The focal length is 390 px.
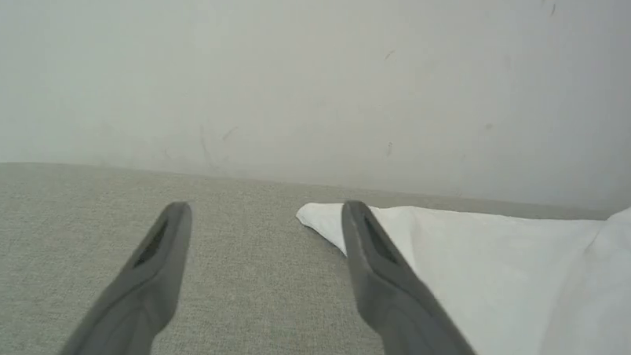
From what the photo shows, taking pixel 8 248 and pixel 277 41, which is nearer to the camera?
pixel 8 248

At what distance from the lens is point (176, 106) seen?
537 mm

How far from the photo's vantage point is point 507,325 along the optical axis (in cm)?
26.8

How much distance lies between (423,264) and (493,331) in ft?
0.222

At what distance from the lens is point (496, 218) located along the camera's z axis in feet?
1.237

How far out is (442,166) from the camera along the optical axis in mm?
596

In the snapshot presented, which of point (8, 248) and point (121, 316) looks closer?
point (121, 316)

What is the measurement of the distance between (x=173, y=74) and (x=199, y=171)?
0.521 ft

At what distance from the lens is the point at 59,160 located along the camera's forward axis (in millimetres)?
579

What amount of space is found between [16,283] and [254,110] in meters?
0.354

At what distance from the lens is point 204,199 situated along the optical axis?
378mm

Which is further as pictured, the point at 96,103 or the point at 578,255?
the point at 96,103

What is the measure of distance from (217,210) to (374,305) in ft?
0.978

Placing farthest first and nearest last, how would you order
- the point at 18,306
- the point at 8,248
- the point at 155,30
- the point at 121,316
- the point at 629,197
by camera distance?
the point at 629,197, the point at 155,30, the point at 8,248, the point at 18,306, the point at 121,316

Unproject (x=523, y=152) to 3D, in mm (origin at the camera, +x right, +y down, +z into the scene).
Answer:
(300, -37, 585)

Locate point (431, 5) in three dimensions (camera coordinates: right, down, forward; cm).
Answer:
(14.0, -21.0, 47.1)

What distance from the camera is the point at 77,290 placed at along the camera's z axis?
0.261 meters

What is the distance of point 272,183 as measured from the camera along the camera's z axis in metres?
0.422

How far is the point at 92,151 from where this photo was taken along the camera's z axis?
0.572m

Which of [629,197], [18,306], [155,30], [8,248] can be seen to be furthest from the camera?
[629,197]

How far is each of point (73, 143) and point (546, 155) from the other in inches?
28.06

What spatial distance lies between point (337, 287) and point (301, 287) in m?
0.026

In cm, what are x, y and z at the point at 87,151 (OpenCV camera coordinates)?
(-35.7, -4.0, 57.2)
